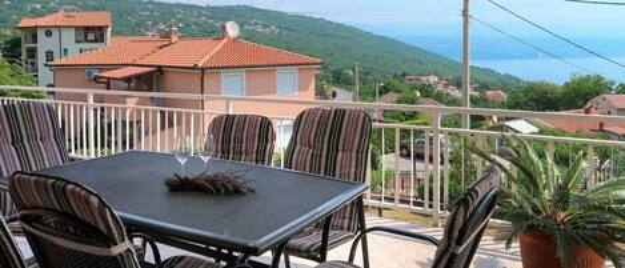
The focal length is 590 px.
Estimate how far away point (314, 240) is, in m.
2.692
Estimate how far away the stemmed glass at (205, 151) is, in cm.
291.9
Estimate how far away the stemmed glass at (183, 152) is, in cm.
272.9
